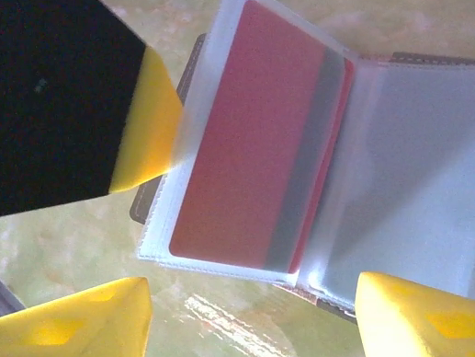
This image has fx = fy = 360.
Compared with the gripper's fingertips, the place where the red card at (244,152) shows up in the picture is higher.
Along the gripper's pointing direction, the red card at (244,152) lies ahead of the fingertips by 3 cm.
